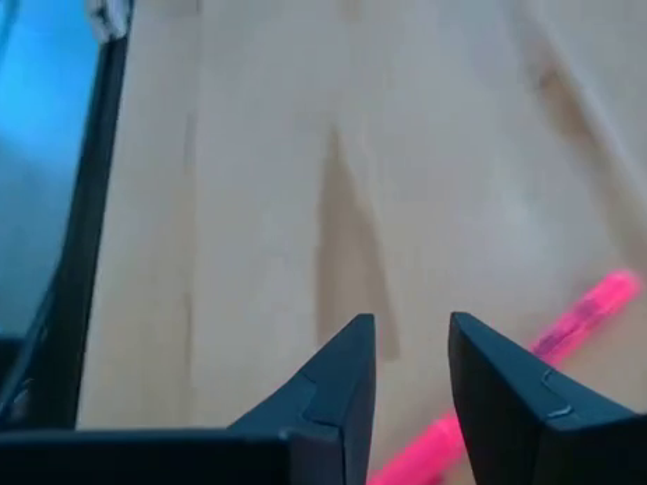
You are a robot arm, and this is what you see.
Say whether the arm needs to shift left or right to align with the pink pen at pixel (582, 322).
Right.

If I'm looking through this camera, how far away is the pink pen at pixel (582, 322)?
~14.3cm.

